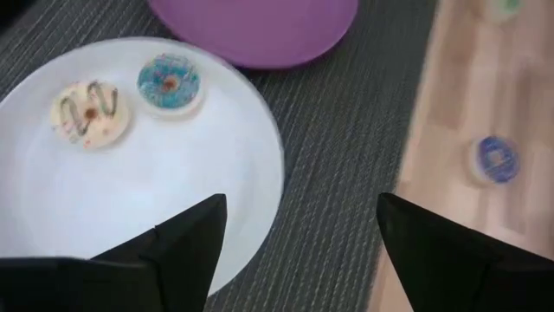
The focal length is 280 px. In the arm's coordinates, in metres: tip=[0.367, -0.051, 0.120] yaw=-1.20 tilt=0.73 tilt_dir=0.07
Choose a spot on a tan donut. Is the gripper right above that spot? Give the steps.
Tan donut: at (91, 113)
Spot straight below the gripper: (258, 231)
Gap right in the image: about -0.122 m
Gap up in the image: about 0.078 m
Image right, in the arm's axes = (cos(yaw), sin(yaw)) = (cos(-1.20), sin(-1.20)) = (0.362, -0.932)
Image up, in the arm's axes = (-sin(yaw), cos(yaw)) = (0.932, 0.362)
Move = gap right * image right + gap up * image up = -0.122 * (0.362, -0.932) + 0.078 * (0.932, 0.362) = (0.029, 0.142) m
Target = tip + move = (0.367, -0.051) + (0.029, 0.142) = (0.396, 0.091) m
Distance to move = sqrt(0.029^2 + 0.142^2) = 0.145 m
Lined up (within 0.02 m)? 0.145 >= 0.02, so no
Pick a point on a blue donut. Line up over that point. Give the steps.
Blue donut: at (170, 82)
Spot straight below the gripper: (258, 231)
Gap right in the image: about -0.072 m
Gap up in the image: about 0.107 m
Image right, in the arm's axes = (cos(yaw), sin(yaw)) = (cos(-1.20), sin(-1.20)) = (0.362, -0.932)
Image up, in the arm's axes = (-sin(yaw), cos(yaw)) = (0.932, 0.362)
Move = gap right * image right + gap up * image up = -0.072 * (0.362, -0.932) + 0.107 * (0.932, 0.362) = (0.074, 0.106) m
Target = tip + move = (0.367, -0.051) + (0.074, 0.106) = (0.441, 0.055) m
Distance to move = sqrt(0.074^2 + 0.106^2) = 0.129 m
Lined up already (within 0.02 m)? 0.129 >= 0.02, so no
